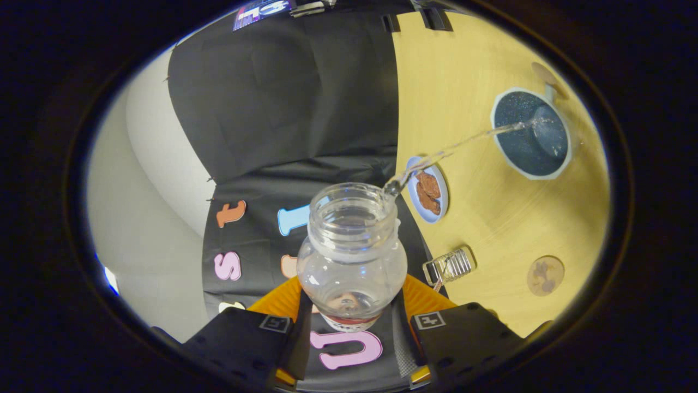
How far from the camera would you say the spot at (x=411, y=160) is? Answer in cm. 46.0 centimetres, roughly.
Which one is deeper in the image, the bench @ (x=491, y=218) or the spot at (x=237, y=119)? The spot at (x=237, y=119), I'd say.
Give me the difference in range between the spot at (x=283, y=177) and the spot at (x=451, y=192), the first being farther. Answer in cm. Roughly 70.0 centimetres farther from the camera.
Report the depth value at the spot at (x=326, y=332). Answer in cm. 50.2 centimetres or so.
Estimate the true distance between the spot at (x=283, y=177) and the bench @ (x=491, y=218). Answer in cm. My estimate is 108.2 centimetres.
Compute the depth of the spot at (x=418, y=224) in camera coordinates. Answer in cm. Maybe 59.5 centimetres.
Need depth of the spot at (x=357, y=232) from the camera. Answer in cm. It's 7.4 centimetres away.
